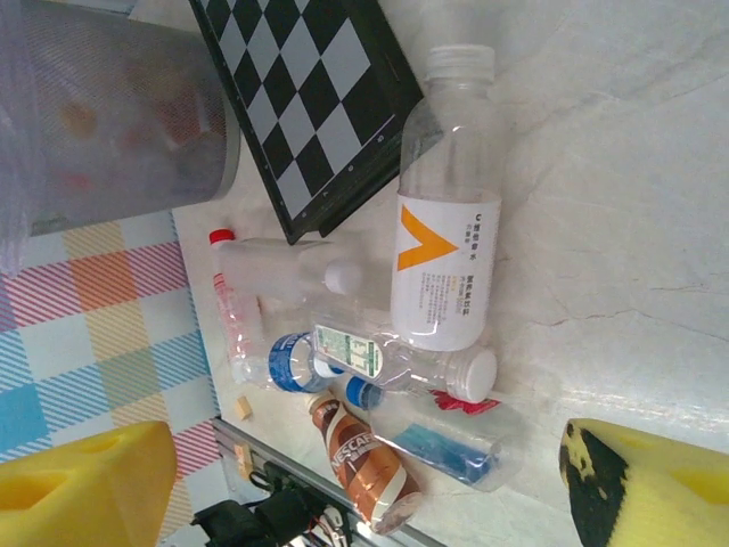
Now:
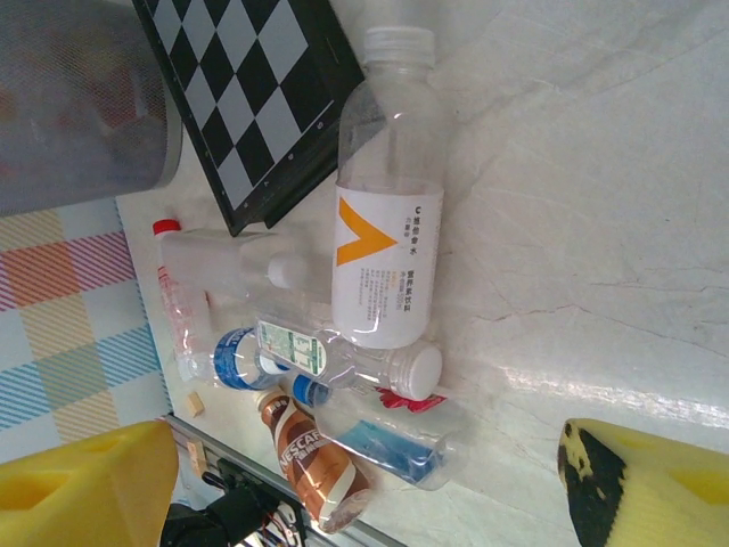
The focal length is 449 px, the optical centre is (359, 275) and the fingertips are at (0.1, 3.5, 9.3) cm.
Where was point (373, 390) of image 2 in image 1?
[427, 393]
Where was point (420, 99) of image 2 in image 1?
[480, 113]
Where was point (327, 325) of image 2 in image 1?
[384, 328]
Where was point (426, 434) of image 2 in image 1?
[482, 436]
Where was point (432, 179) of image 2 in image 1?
[490, 188]
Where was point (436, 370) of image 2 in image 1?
[491, 374]
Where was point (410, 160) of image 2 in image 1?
[469, 170]
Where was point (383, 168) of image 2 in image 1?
[443, 177]
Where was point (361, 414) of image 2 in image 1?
[416, 416]
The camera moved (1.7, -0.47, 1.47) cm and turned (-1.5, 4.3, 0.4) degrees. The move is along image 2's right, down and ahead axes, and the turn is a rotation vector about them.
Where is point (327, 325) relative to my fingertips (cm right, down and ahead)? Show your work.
Match in image 1: (384, 328)
Lens distortion: small
Without the rotation = (384, 328) rotated by (1.5, -4.3, -0.4) degrees = (351, 316)
Disparity in x = 351 - 327 = 24 px
Pixels from centre = 351 - 359 = -8 px
Depth = (focal length * move right - pixels from centre * move ahead) / disparity = (449 * 1.7 - (-8) * 1.47) / 24 = (763.3 - (-11.76)) / 24 = 775.06 / 24 = 32.3 cm
Right of the camera = (x - centre x) * depth / focal length = (327 - 359) * 32.3 / 449 = -2.3 cm
Down from the camera = (y - centre y) * depth / focal length = (325 - 275) * 32.3 / 449 = 3.6 cm
Offset = (right, down, depth) - fingertips = (-2.3, 3.6, 32.3) - (0.1, 3.5, 9.3) = (-2.4, 0.1, 23.0) cm
Is that point where the fingertips would close? no
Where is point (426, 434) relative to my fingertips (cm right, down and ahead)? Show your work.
Match in image 1: (482, 436)
Lens distortion: small
Without the rotation = (482, 436) rotated by (1.5, -4.3, -0.4) degrees = (447, 419)
Disparity in x = 447 - 426 = 21 px
Pixels from centre = 447 - 359 = 88 px
Depth = (focal length * move right - pixels from centre * move ahead) / disparity = (449 * 1.7 - 88 * 1.47) / 21 = (763.3 - 129.36) / 21 = 633.94 / 21 = 30.2 cm
Right of the camera = (x - centre x) * depth / focal length = (426 - 359) * 30.2 / 449 = 4.5 cm
Down from the camera = (y - centre y) * depth / focal length = (434 - 275) * 30.2 / 449 = 10.7 cm
Offset = (right, down, depth) - fingertips = (4.5, 10.7, 30.2) - (0.1, 3.5, 9.3) = (4.4, 7.2, 20.9) cm
Is that point where the fingertips would close? no
